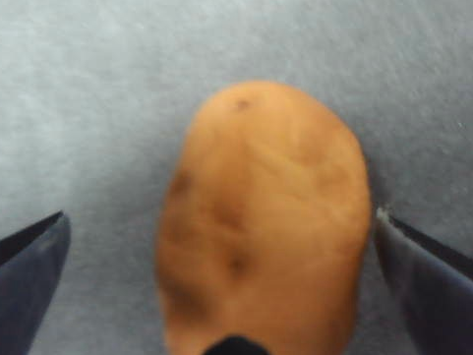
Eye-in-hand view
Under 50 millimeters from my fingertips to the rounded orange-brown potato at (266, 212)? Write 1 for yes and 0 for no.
1
